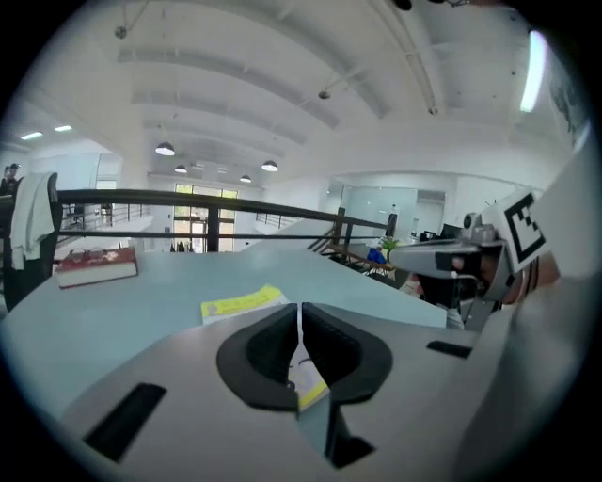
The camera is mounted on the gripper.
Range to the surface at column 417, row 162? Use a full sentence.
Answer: The z-distance from the camera to the surface at column 417, row 162 is 2.21 meters.
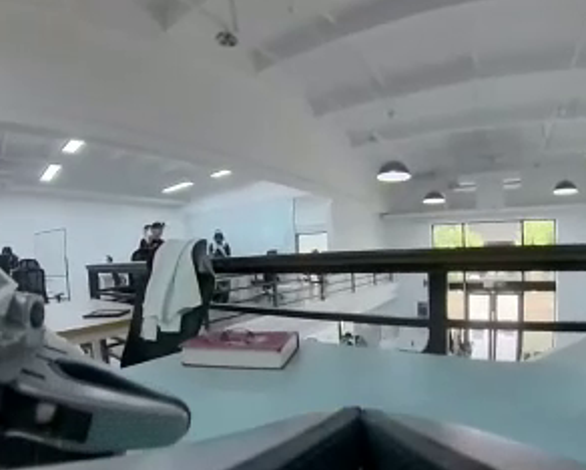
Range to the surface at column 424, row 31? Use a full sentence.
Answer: The z-distance from the camera to the surface at column 424, row 31 is 3.23 meters.
